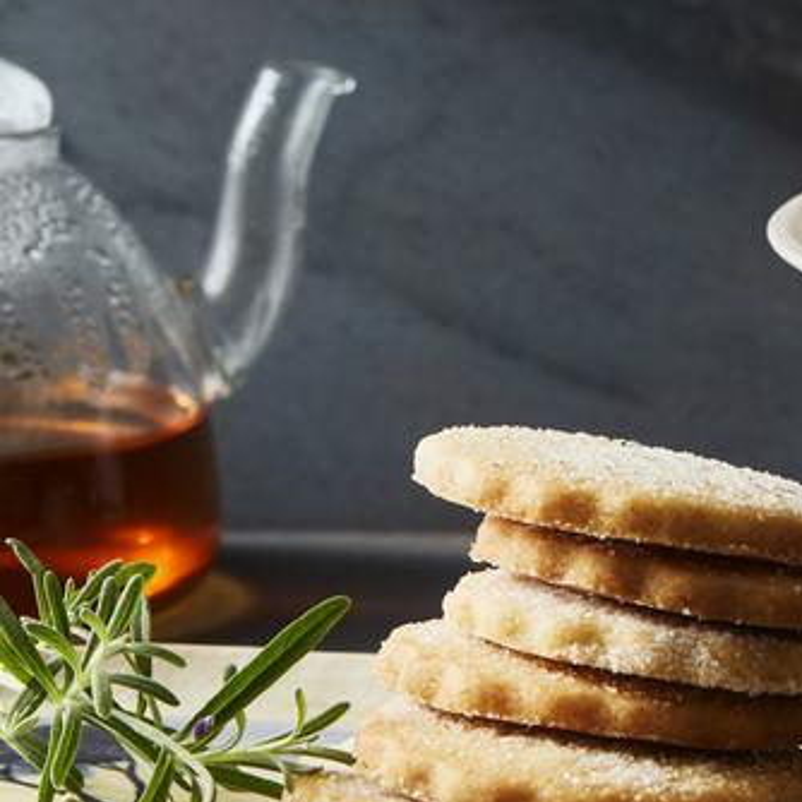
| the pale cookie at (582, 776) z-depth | 0.712 m. |
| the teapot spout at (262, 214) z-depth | 0.925 m. |
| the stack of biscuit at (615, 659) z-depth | 0.717 m. |
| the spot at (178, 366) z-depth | 0.906 m. |
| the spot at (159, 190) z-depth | 0.985 m. |
